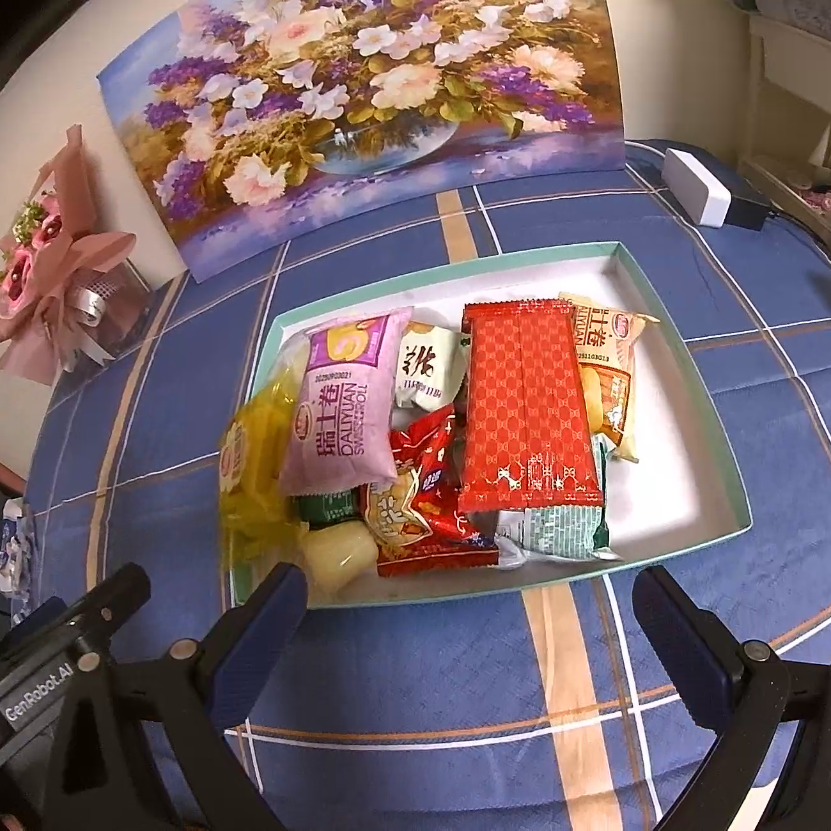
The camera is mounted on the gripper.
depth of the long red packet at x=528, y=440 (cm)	17
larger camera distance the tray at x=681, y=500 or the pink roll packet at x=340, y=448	tray
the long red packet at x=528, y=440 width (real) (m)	0.05
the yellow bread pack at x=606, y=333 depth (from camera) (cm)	20
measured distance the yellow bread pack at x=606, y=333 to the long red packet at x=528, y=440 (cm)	9
